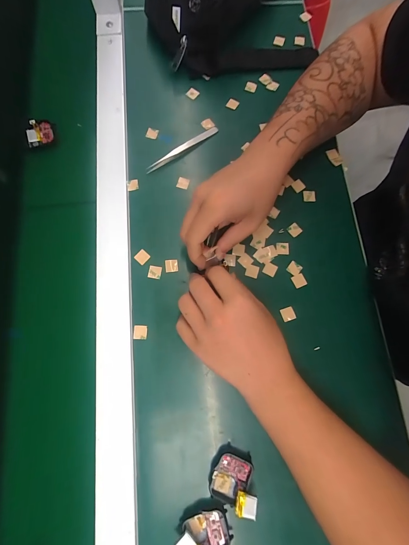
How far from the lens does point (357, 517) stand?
21.7cm

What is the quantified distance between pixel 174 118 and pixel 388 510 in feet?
1.639

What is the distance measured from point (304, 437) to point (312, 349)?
0.102 m

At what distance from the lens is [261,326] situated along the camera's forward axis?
0.792ft

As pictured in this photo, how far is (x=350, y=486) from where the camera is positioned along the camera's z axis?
22.2 centimetres

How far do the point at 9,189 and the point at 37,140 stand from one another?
0.599 meters

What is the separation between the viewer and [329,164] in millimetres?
366

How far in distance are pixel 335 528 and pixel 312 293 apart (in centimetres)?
21.7

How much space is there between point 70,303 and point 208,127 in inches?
21.15

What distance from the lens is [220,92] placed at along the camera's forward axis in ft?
1.292

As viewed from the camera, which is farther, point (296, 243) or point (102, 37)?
point (102, 37)

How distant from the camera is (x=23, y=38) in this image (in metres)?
1.148

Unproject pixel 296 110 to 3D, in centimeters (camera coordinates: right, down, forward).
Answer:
(10.3, -18.2, 29.4)

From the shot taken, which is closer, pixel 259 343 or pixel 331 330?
pixel 259 343

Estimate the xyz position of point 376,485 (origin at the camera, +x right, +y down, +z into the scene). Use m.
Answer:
(0.145, 0.179, 0.220)

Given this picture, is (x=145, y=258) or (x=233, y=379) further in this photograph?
(x=145, y=258)

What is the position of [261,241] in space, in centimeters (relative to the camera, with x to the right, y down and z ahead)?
(7.3, -3.9, 33.7)

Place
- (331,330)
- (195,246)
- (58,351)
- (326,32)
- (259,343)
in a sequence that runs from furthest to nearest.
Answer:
(326,32) > (58,351) > (331,330) > (195,246) > (259,343)

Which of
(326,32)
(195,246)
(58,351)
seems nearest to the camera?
(195,246)

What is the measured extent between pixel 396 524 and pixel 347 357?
0.457 feet

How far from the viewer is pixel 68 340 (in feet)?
2.159

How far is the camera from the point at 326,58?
1.027 ft

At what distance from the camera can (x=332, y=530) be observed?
0.224 meters
